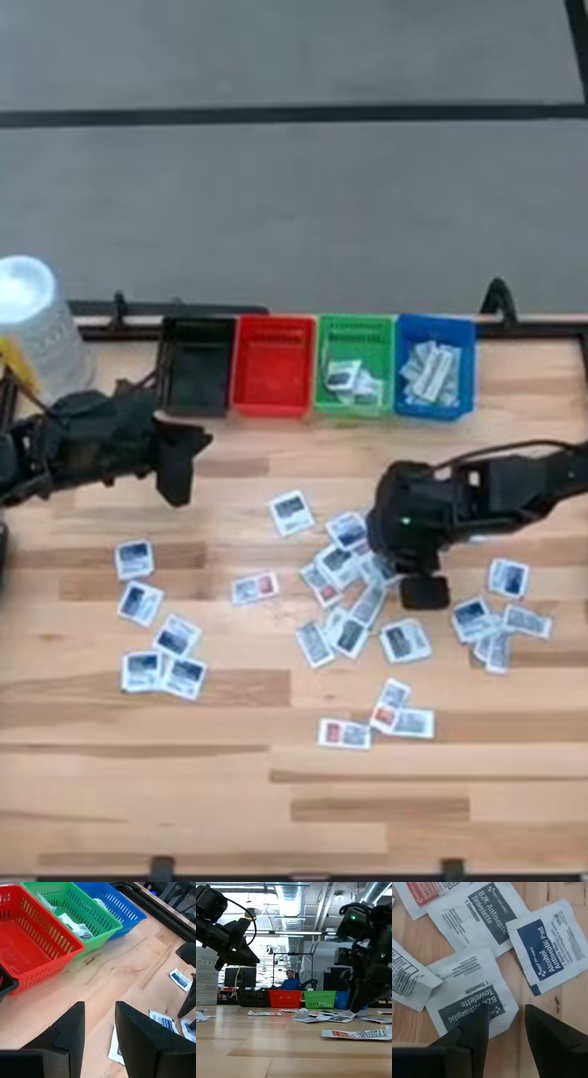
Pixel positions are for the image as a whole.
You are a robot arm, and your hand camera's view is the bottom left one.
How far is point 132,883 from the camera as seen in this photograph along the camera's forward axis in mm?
659

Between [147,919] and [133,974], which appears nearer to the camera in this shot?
[133,974]

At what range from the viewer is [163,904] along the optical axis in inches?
28.28

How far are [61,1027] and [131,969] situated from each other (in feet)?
1.048

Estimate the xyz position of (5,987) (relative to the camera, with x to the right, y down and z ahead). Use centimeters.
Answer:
(-9.4, 0.7, 19.1)

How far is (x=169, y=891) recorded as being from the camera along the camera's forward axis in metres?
1.722

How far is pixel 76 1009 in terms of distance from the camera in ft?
0.303

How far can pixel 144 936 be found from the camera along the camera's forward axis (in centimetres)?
49.1

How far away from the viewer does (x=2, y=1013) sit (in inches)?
8.42

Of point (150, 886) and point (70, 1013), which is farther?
point (150, 886)

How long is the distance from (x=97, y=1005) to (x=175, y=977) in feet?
0.729

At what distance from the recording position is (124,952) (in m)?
0.406

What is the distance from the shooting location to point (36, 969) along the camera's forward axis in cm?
20.1

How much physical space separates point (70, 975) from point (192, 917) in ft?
11.013

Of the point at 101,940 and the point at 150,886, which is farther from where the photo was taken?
the point at 150,886

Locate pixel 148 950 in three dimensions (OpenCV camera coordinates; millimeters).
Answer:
(114, -68, 457)

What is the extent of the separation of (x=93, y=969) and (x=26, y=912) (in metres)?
0.138

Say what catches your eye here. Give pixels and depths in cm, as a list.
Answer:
- red bin (12,943): 28.3 cm
